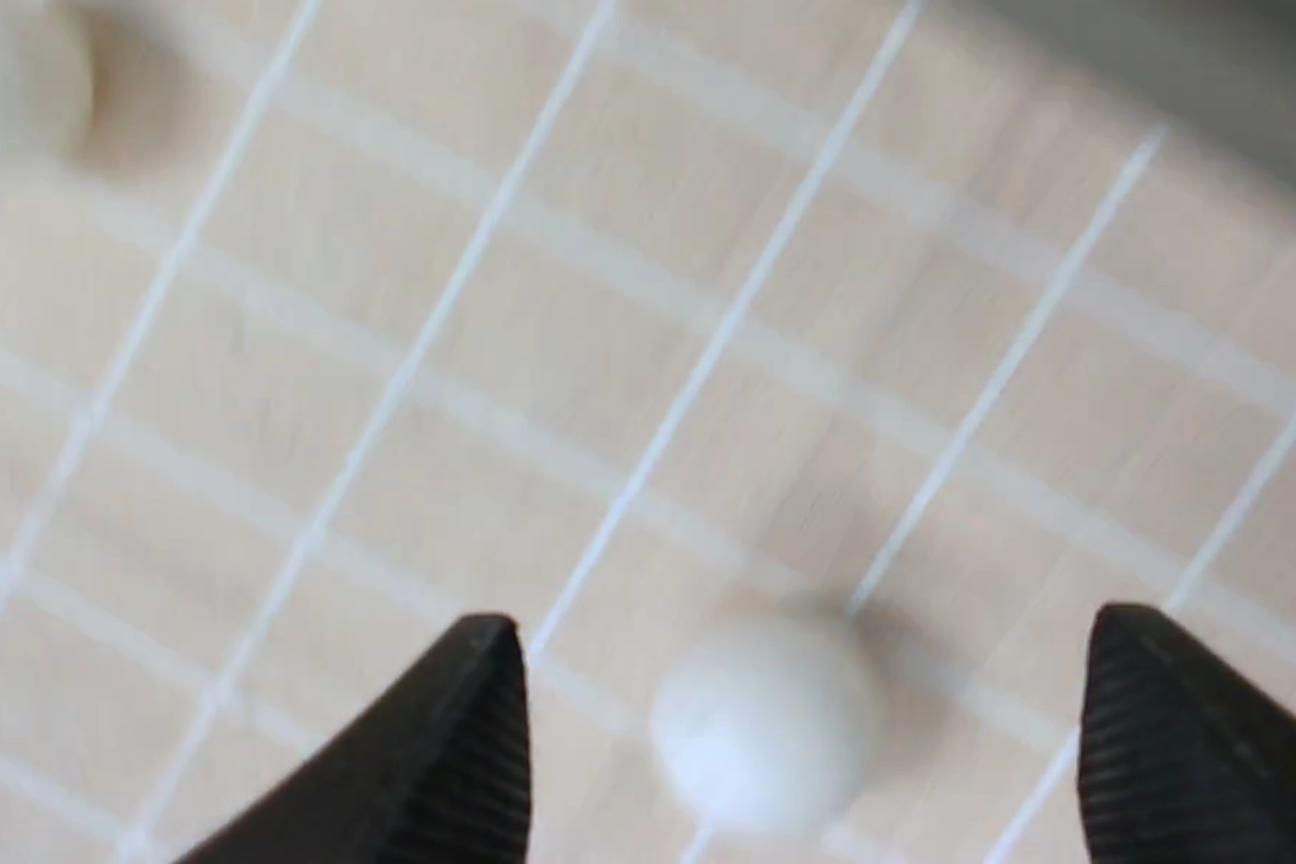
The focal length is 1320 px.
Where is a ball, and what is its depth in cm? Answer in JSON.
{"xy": [768, 694], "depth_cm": 24.8}
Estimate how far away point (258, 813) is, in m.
0.084
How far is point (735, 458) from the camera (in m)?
0.249
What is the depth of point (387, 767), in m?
0.089
